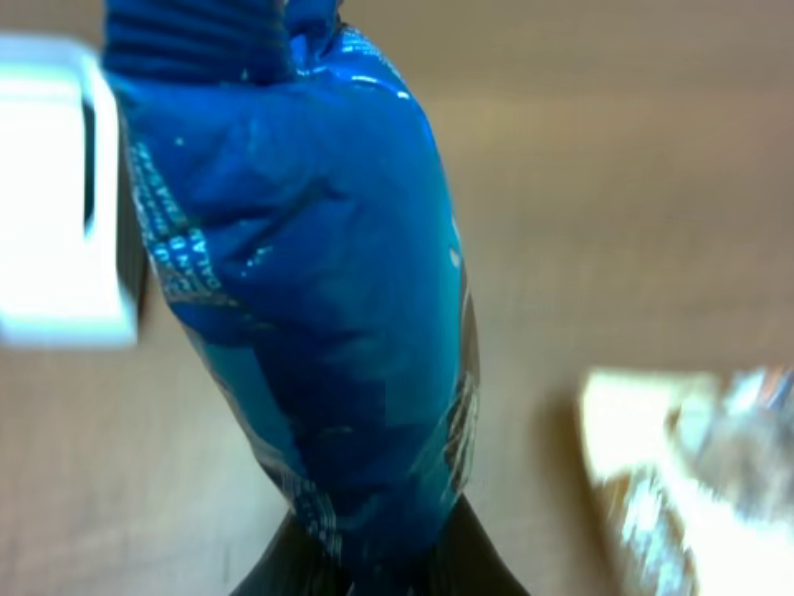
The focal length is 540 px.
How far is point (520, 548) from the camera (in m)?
0.283
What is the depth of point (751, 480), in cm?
24.9
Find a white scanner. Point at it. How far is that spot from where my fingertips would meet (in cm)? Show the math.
Where the fingertips would meet: pixel (379, 492), depth ≈ 9.5 cm
White scanner: pixel (27, 229), depth ≈ 24.8 cm
Ahead = object depth - fingertip depth = 24.8 - 9.5 = 15.3 cm
Right of the fingertips ≈ -16.4 cm
Down from the fingertips ≈ -6.6 cm
Distance = sqrt(ahead^2 + right^2 + down^2) = sqrt(15.3^2 + (-16.4)^2 + (-6.6)^2) = 23.4 cm
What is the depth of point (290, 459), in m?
0.062
